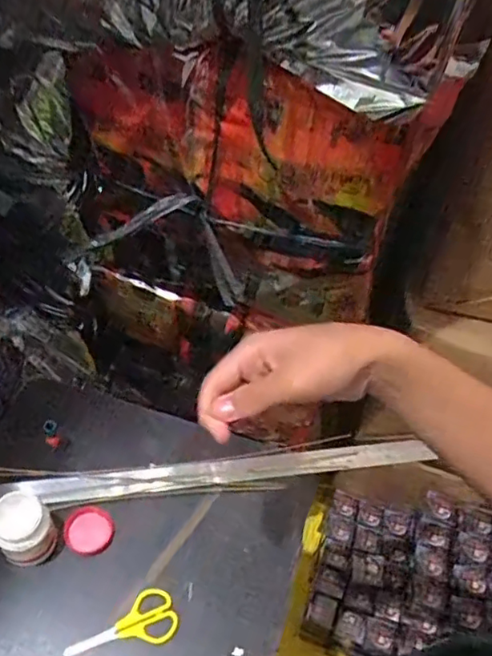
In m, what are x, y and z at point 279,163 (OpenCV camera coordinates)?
(0.034, -0.168, 0.614)

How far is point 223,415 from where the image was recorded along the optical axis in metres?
0.43

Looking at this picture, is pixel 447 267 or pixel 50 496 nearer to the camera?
pixel 50 496

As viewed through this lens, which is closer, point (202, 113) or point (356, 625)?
point (202, 113)

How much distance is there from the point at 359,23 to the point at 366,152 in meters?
0.12

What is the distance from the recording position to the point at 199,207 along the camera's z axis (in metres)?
0.68

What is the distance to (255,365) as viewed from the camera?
0.43 m

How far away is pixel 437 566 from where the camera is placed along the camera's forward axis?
1.15 meters

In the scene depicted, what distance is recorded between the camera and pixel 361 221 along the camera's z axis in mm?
656

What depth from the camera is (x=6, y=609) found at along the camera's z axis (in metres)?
0.60

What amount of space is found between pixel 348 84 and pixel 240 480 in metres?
0.45

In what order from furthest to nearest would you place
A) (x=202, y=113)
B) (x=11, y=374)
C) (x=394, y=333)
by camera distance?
1. (x=11, y=374)
2. (x=202, y=113)
3. (x=394, y=333)

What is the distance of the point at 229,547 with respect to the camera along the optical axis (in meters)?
0.67

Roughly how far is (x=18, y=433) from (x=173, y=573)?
0.37m

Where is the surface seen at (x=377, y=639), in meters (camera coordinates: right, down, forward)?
(0.265, 0.630, 1.162)

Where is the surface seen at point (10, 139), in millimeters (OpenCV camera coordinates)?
(-319, -253, 793)

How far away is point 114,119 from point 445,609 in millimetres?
1032

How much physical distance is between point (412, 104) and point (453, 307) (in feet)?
1.60

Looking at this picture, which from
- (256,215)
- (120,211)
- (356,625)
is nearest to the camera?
(256,215)

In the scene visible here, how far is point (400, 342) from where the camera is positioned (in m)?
0.42

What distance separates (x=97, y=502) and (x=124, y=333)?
34.0 centimetres

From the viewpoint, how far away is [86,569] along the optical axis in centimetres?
63.0

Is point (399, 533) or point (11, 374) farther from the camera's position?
point (399, 533)
